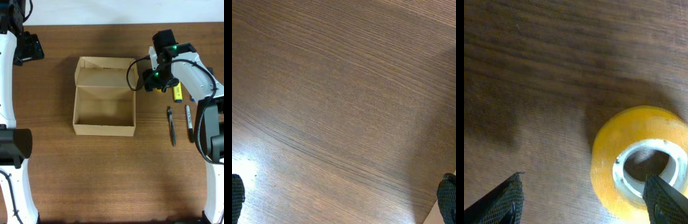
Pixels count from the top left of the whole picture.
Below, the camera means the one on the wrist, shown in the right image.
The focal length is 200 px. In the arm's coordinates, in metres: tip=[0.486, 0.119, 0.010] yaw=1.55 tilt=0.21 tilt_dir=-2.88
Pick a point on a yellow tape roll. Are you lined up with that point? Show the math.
Yellow tape roll: pixel (687, 149)
Spot straight below the gripper: (587, 166)
Offset right in the image ≈ 0.045 m
Offset up in the image ≈ 0.019 m
Image right, in the arm's axes = (cos(yaw), sin(yaw)) = (cos(1.55), sin(1.55)) = (0.021, 1.000)
Image up, in the arm's axes = (-sin(yaw), cos(yaw)) = (-1.000, 0.021)
Move = offset right × image right + offset up × image up = 0.045 × (0.021, 1.000) + 0.019 × (-1.000, 0.021) = (-0.018, 0.045) m
Goal = tip + move = (0.486, 0.119) + (-0.018, 0.045) = (0.468, 0.164) m
Distance to move = √((-0.018)² + 0.045²) = 0.048 m
Lined up (within 0.02 m)? 0.048 ≥ 0.02, so no
